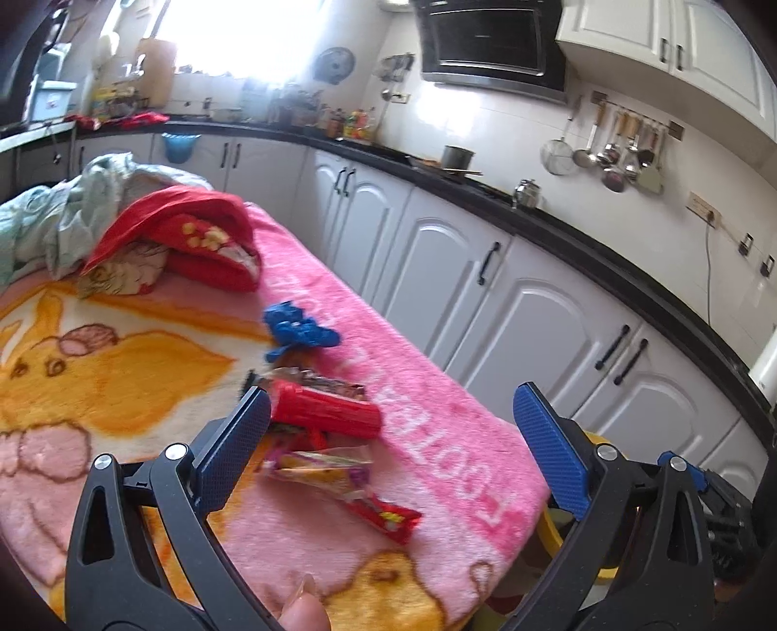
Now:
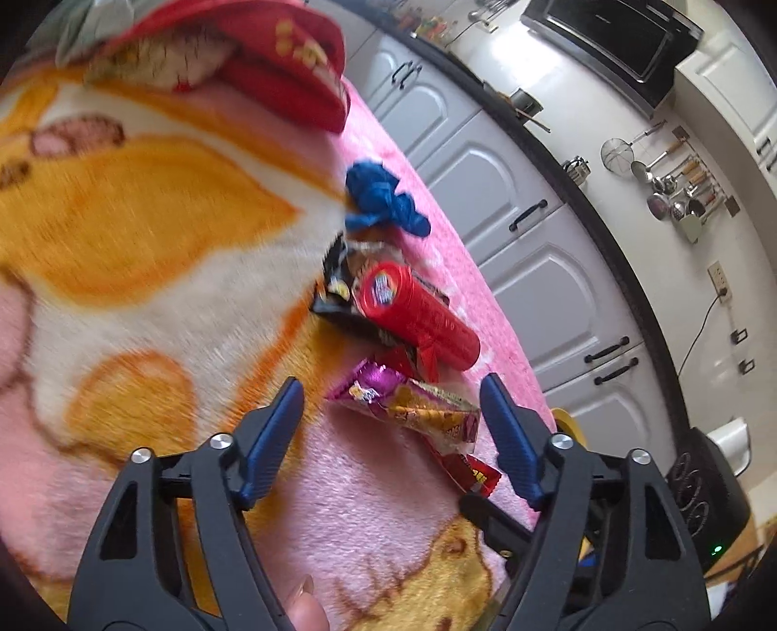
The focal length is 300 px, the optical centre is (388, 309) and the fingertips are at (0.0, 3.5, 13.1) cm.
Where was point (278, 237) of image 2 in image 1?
[220, 382]
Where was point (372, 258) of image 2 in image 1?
[273, 381]
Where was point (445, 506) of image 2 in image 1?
[368, 542]
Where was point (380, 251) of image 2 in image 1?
[279, 373]
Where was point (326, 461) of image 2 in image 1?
[257, 509]
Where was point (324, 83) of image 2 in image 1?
[229, 258]
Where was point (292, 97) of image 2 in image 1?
[216, 274]
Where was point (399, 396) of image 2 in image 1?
[283, 462]
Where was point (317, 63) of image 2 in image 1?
[220, 244]
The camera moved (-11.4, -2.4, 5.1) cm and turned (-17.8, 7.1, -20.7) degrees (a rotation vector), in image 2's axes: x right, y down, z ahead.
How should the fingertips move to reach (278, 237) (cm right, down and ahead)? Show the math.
In image 1: (220, 382)
Lens distortion: too large to triangulate
Depth by eye ≈ 15.9 cm
Right of the camera ≈ -6.3 cm
Down from the camera ≈ -4.1 cm
From the fingertips = (right, down, depth) − fingertips = (-6.3, -4.1, 15.9) − (0.0, 3.5, 13.1) = (-6.3, -7.6, 2.8) cm
Would the fingertips close on that exact spot? no
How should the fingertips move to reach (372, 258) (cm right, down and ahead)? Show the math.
In image 1: (273, 381)
Lens distortion: too large to triangulate
Depth by eye ≈ 16.5 cm
Right of the camera = (x − centre x) × depth ÷ focal length = (372 − 388) × 16.5 ÷ 300 = -0.9 cm
Down from the camera = (y − centre y) × depth ÷ focal length = (258 − 309) × 16.5 ÷ 300 = -2.8 cm
From the fingertips = (right, down, depth) − fingertips = (-0.9, -2.8, 16.5) − (0.0, 3.5, 13.1) = (-0.9, -6.3, 3.4) cm
Would the fingertips close on that exact spot? no
